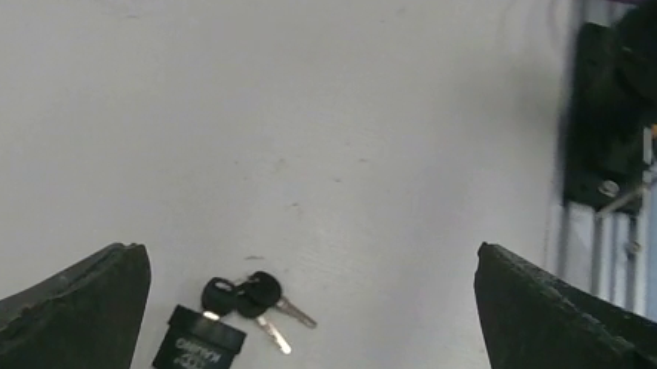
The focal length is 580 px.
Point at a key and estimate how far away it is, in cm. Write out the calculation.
Position in the image: (263, 286)
Endpoints: (248, 277), (314, 327)
Span in pixels = sqrt((314 - 248)**2 + (327 - 277)**2) = 83 px
True span ~ 6.4 cm
Distance = focal length * true span / span in pixels = 580 * 6.4 / 83 = 44.7 cm
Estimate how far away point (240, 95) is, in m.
0.53
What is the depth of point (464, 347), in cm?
45.3
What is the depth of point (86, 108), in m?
0.51
